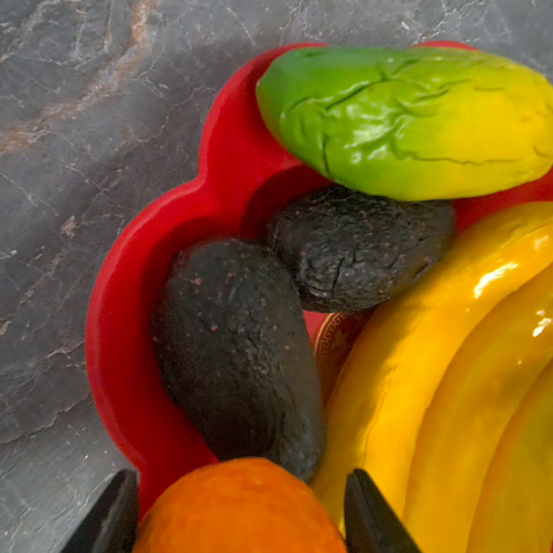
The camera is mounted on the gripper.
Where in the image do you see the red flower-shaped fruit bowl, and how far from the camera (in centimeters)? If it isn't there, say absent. (123, 330), 12 centimeters
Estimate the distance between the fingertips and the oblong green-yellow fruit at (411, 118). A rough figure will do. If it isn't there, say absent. 11 centimeters
